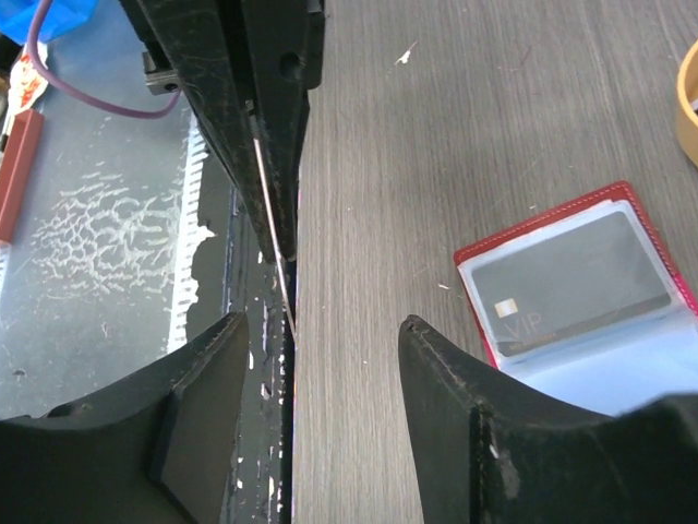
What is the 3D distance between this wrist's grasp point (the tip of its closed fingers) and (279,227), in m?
0.06

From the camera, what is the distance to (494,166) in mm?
311

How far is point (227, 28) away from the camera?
14.8 cm

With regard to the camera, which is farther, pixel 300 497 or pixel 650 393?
pixel 300 497

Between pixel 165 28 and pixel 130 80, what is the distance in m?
0.52

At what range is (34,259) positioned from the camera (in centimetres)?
57.3

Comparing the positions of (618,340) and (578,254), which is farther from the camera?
(578,254)

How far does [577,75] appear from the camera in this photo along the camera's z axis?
30.1cm

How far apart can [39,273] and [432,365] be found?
23.58 inches

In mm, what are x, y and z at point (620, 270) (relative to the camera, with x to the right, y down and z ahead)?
(140, 4, 248)

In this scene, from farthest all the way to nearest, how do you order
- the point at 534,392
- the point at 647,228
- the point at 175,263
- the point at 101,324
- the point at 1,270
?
the point at 1,270, the point at 101,324, the point at 175,263, the point at 647,228, the point at 534,392

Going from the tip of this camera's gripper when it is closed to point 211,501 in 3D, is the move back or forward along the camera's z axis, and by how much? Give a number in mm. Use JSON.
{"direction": "back", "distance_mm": 44}

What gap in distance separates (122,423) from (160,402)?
0.59 inches

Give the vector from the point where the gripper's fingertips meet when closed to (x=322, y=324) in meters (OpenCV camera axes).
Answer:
(-0.010, 0.026, 0.192)

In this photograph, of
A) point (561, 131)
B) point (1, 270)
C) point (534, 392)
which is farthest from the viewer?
point (1, 270)

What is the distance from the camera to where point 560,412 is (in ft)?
0.24

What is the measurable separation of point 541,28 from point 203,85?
0.26 metres

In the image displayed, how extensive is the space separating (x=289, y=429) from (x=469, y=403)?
0.28 m

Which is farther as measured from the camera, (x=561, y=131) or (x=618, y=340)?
(x=561, y=131)

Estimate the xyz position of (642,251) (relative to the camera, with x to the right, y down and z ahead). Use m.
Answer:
(0.150, -0.005, 0.246)

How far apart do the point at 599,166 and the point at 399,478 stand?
0.22 meters

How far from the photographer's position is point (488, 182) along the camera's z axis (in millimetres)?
310

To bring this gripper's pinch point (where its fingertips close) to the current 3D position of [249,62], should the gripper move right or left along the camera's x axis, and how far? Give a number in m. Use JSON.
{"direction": "left", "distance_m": 0.024}

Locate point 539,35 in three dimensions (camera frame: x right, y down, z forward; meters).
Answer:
(0.128, -0.152, 0.322)

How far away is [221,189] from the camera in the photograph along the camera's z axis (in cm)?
43.1

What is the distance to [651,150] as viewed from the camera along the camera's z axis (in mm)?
267

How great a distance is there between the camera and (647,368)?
0.23 m
